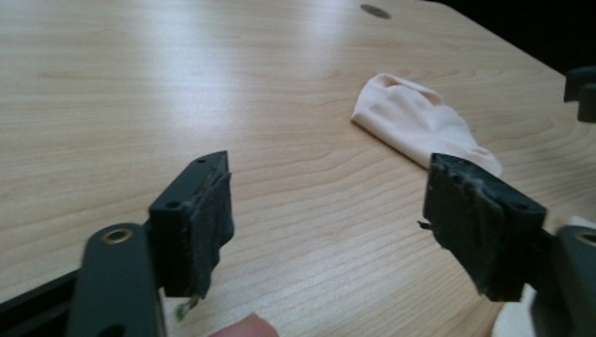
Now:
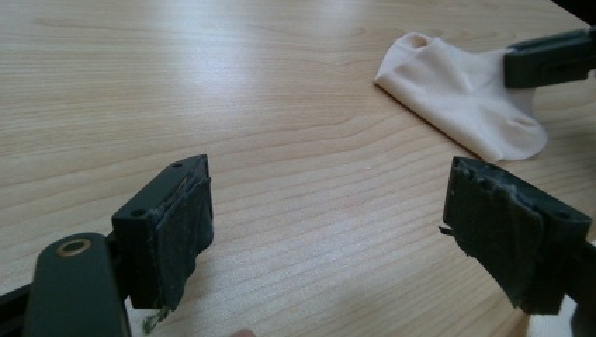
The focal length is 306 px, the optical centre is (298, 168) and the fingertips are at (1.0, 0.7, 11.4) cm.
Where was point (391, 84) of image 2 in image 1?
[367, 120]
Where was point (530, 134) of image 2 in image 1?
[488, 161]
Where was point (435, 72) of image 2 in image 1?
[404, 109]
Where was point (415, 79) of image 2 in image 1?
[387, 116]
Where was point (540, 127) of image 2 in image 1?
[493, 155]
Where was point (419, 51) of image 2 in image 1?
[389, 90]
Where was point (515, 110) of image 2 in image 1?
[472, 141]
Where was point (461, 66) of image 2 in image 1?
[427, 102]
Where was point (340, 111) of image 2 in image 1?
[319, 147]
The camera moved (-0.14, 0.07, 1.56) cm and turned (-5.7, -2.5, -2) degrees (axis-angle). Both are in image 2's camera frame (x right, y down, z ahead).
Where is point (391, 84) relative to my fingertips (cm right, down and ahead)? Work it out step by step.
In image 1: (367, 120)
Lens distortion: small
With the camera's turn undone = (367, 120) rotated by (5.7, 2.5, 2) degrees = (385, 90)
Shift in x = 385 - 391 = -6 px, too small to triangulate
Depth ≈ 19.2 cm
Right of the camera = (x - centre x) * depth / focal length = (391 - 298) * 19.2 / 306 = 5.8 cm
Down from the camera = (y - centre y) * depth / focal length = (84 - 168) * 19.2 / 306 = -5.3 cm
Offset = (right, down, depth) - fingertips = (5.8, -5.3, 19.2) - (1.0, 0.7, 11.4) = (4.8, -6.0, 7.8) cm
Between the fingers? no
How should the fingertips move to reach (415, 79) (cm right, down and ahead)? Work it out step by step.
In image 1: (387, 116)
Lens distortion: small
With the camera's turn undone = (387, 116) rotated by (5.7, 2.5, 2) degrees = (406, 87)
Shift in x = 406 - 415 = -9 px, too small to triangulate
Depth ≈ 19.1 cm
Right of the camera = (x - centre x) * depth / focal length = (415 - 298) * 19.1 / 306 = 7.3 cm
Down from the camera = (y - centre y) * depth / focal length = (79 - 168) * 19.1 / 306 = -5.6 cm
Offset = (right, down, depth) - fingertips = (7.3, -5.6, 19.1) - (1.0, 0.7, 11.4) = (6.3, -6.3, 7.7) cm
Between the fingers? no
